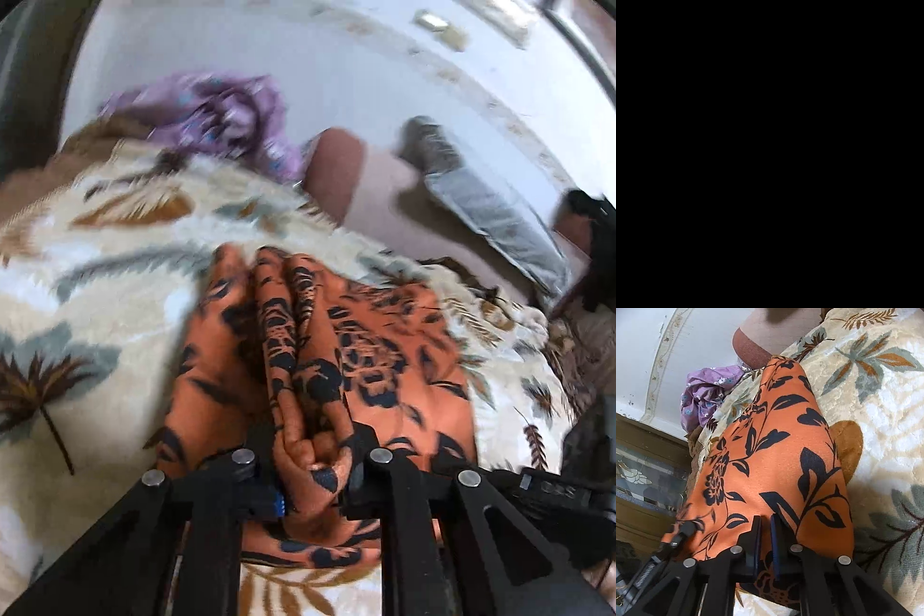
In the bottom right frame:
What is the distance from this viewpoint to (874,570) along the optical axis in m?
0.065

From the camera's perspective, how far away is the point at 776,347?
0.390 m

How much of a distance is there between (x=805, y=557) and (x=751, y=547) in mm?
31

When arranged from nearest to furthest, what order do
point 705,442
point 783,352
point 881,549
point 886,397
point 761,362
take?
point 881,549
point 886,397
point 783,352
point 761,362
point 705,442

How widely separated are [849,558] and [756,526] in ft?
0.201

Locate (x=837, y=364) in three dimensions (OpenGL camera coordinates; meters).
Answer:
(0.102, 0.151, -0.184)

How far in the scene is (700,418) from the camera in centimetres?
59.4

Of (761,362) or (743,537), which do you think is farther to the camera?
(761,362)

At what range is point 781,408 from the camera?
13.8 centimetres

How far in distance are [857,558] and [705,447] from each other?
2.139 ft

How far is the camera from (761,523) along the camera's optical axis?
100 millimetres

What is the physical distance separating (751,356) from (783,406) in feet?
1.465

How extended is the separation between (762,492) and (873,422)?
4.67 inches

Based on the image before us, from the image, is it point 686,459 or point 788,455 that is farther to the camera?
point 686,459

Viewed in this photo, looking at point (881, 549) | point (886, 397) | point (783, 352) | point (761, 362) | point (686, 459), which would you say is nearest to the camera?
point (881, 549)

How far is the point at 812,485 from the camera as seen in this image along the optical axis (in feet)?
0.323

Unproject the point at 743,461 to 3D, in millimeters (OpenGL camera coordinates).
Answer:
(-24, 1, -140)

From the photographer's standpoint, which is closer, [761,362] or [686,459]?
[761,362]

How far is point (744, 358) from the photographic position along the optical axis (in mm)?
468

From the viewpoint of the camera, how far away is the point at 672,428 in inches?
41.11

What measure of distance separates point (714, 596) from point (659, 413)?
1317 mm

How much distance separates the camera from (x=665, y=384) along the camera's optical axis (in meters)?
0.749

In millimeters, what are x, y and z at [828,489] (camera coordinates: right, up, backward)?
(39, -18, -95)
